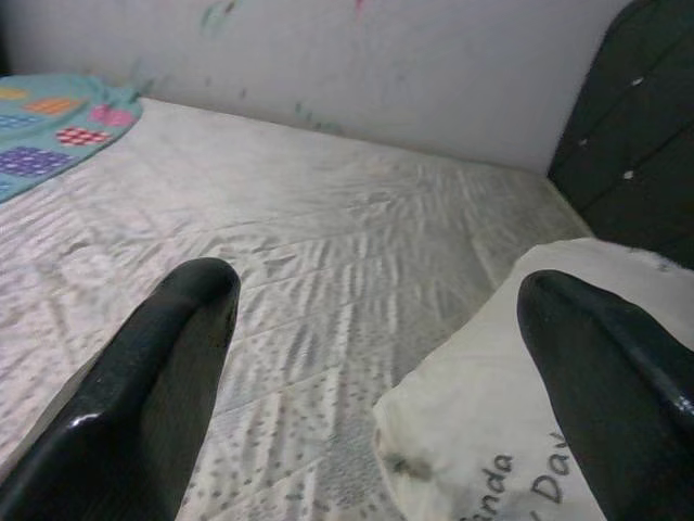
point 416,293 z-depth (millimeters):
744
distance from camera to point 260,240 (millimeters):
794
real distance point 20,272 to point 234,397 (millimeters):
379
